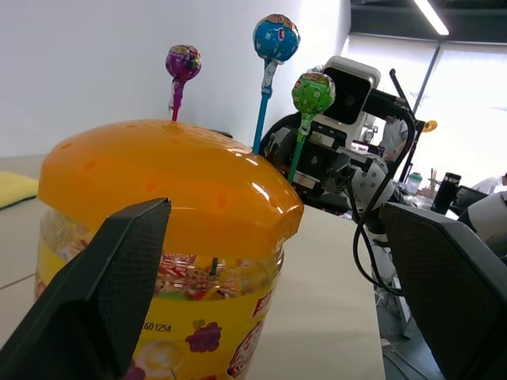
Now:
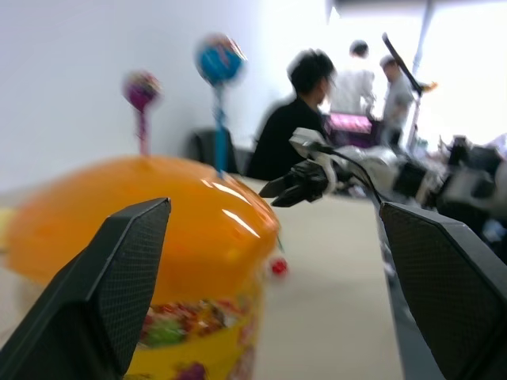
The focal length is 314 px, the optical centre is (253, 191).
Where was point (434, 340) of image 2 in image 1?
on the gripper
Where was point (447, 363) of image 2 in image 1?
on the gripper
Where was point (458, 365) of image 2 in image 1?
on the gripper
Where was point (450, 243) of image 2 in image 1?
on the gripper
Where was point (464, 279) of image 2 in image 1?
on the gripper
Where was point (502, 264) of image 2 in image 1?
on the gripper
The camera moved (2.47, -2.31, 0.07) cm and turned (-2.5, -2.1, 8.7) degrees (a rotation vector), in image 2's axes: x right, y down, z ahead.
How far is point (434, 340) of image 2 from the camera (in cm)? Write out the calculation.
Same point in image 1: it moves with the camera, so can't triangulate
Depth by eye ≈ 7.2 cm
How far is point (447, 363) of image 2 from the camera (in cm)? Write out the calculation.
Same point in image 1: it moves with the camera, so can't triangulate
Depth by eye ≈ 6.8 cm
